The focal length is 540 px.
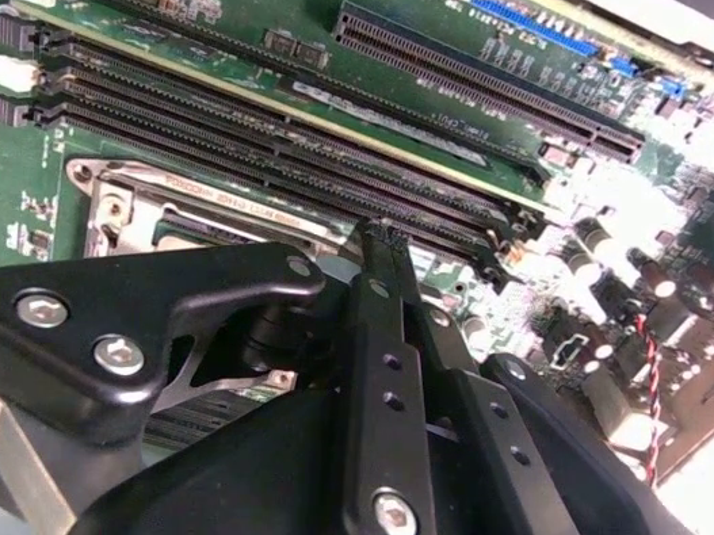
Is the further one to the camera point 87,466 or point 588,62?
point 588,62

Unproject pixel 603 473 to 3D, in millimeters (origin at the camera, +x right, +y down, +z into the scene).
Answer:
(44, 37, 96)

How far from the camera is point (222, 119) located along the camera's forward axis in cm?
15.1

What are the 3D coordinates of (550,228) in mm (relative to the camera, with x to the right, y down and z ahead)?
(54, -11, 152)

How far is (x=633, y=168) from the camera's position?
0.540 ft

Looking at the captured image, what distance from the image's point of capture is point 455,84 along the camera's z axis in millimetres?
140

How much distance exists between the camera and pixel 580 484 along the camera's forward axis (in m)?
0.097

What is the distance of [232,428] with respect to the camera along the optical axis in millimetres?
74

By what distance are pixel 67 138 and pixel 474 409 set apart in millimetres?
139

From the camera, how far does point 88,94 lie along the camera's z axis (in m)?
0.145

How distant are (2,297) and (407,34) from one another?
0.110m

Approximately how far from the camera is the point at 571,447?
10.1 centimetres

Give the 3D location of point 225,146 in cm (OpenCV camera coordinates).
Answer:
(-3.8, -3.5, 15.6)

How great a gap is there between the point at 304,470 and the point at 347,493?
0.034ft

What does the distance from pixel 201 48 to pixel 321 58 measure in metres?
0.032

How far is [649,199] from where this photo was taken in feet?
0.557

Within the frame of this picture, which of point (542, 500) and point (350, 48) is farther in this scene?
point (350, 48)

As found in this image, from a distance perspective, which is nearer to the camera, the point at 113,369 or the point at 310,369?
the point at 113,369

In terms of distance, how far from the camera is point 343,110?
0.432 ft

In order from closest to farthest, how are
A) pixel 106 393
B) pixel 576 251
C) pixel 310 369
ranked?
1. pixel 106 393
2. pixel 310 369
3. pixel 576 251

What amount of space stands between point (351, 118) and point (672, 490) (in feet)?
0.536

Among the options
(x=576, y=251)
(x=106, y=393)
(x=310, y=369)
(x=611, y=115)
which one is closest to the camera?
(x=106, y=393)

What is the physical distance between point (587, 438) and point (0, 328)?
100 millimetres
